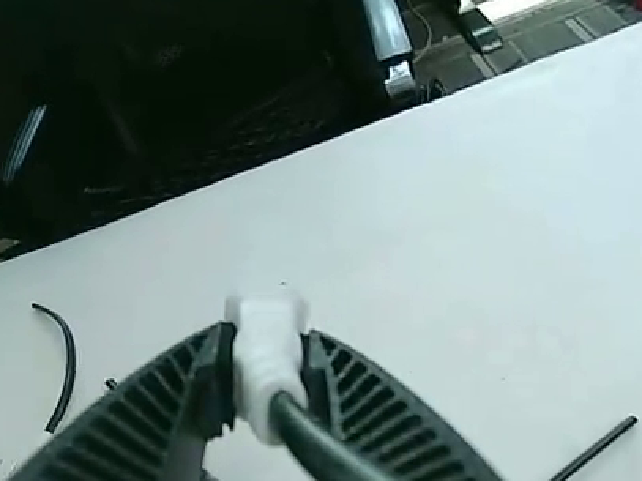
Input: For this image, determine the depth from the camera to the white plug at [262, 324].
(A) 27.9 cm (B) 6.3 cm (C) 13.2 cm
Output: C
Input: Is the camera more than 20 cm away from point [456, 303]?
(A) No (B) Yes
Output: B
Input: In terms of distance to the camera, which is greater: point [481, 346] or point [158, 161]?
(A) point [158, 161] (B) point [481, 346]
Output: A
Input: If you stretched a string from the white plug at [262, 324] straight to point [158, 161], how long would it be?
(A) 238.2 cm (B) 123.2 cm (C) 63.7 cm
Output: C
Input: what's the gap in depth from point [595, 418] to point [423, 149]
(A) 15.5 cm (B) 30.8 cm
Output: A
